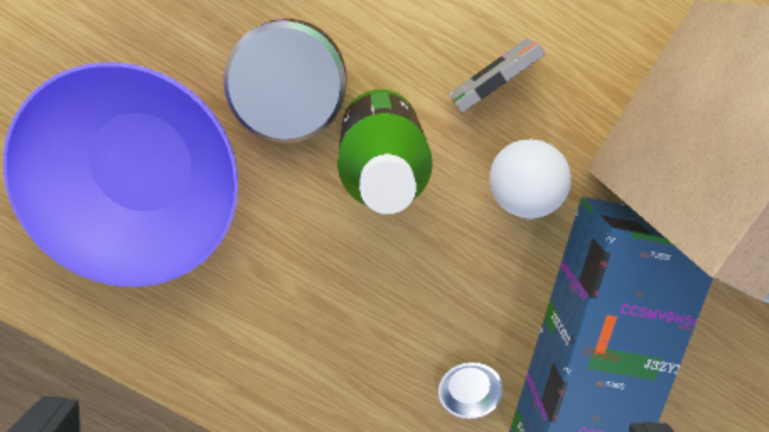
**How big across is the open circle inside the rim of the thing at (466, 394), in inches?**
1.9 in.

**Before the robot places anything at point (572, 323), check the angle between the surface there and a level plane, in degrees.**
89°.

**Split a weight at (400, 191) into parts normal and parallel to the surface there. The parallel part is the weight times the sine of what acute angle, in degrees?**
0°.

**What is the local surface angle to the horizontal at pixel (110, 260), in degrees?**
52°.

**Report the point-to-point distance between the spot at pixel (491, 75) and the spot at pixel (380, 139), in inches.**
4.6 in.

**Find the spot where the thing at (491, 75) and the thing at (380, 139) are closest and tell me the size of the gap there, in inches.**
1.1 in.

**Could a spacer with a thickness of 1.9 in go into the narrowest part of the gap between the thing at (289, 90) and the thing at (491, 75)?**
Yes.

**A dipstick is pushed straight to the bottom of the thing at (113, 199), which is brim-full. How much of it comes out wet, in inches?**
1.7 in.

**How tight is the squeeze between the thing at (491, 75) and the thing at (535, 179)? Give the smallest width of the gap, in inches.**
1.7 in.

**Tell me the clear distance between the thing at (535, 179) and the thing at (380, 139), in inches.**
2.2 in.

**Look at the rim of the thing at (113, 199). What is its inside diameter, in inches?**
6.3 in.

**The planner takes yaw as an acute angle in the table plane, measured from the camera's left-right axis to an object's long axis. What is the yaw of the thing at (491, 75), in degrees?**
36°.

